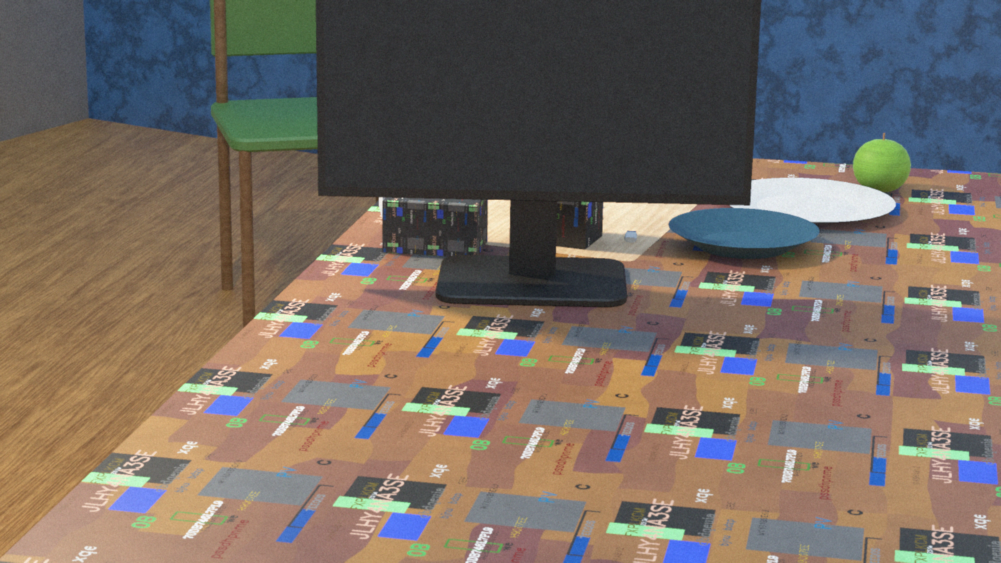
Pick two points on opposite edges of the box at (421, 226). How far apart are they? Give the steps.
True size ≈ 12.9 cm
Endpoints: (383, 226), (487, 228)
Size in pixels = √((487 - 383)² + (228 - 226)²) = 104 px
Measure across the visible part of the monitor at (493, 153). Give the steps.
True size ≈ 50.0 cm
Endpoints: (317, 153), (752, 153)
Size in pixels = 752 - 317 = 435 px
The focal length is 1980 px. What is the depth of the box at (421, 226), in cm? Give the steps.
Depth = focal length × true size / size in pixels = 1980 × 12.9 / 104 = 245.6 cm
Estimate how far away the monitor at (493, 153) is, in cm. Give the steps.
Depth = focal length × true size / size in pixels = 1980 × 50.0 / 435 = 227.6 cm
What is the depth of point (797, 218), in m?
2.54
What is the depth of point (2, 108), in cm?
622.1
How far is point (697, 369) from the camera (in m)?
2.05
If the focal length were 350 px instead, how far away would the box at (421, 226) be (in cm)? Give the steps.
Depth = focal length × true size / size in pixels = 350 × 12.9 / 104 = 43.4 cm
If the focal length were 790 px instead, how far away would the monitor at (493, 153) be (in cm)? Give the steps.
Depth = focal length × true size / size in pixels = 790 × 50.0 / 435 = 90.8 cm
